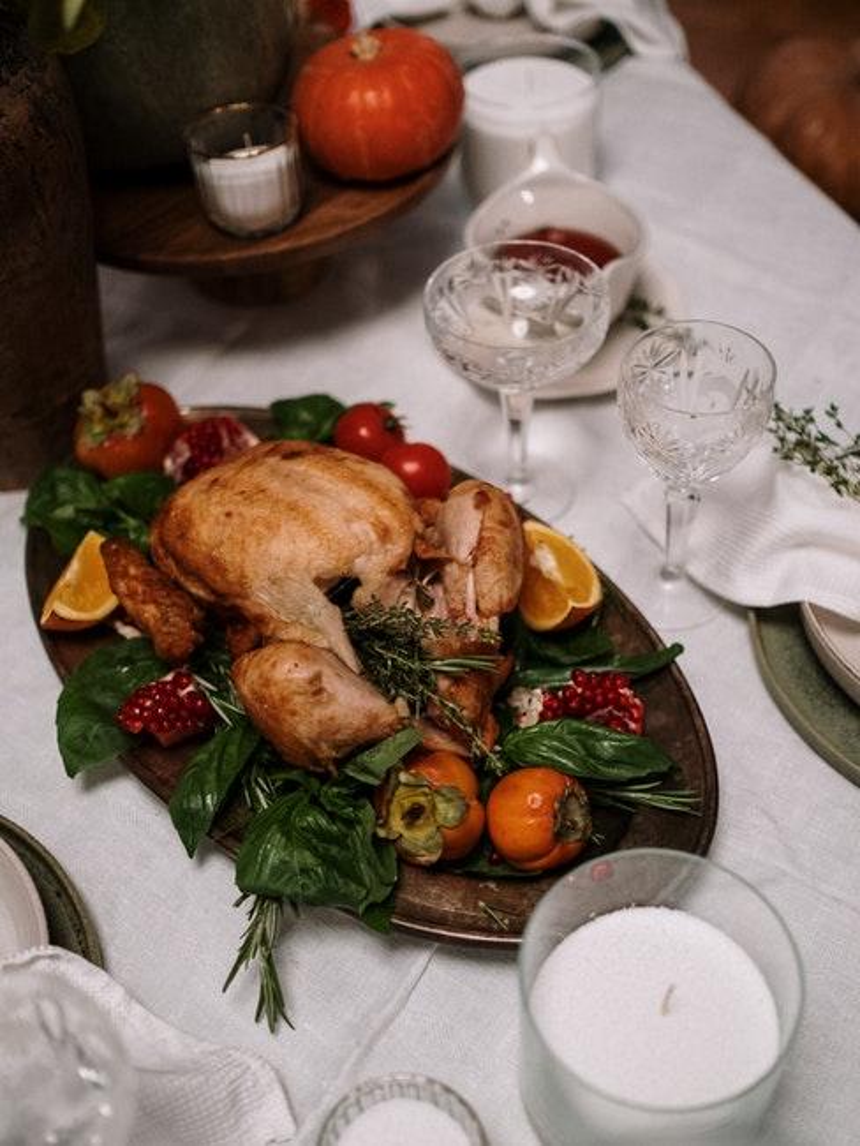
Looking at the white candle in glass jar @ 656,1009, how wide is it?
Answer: 9 centimeters
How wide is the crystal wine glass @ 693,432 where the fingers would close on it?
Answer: 7 centimeters
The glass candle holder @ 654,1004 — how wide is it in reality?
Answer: 11 centimeters
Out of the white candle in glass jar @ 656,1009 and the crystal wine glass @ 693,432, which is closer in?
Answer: the white candle in glass jar
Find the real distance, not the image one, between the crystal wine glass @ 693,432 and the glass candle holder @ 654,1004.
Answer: 33 centimeters
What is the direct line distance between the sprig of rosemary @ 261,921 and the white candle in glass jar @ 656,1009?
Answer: 19 centimeters
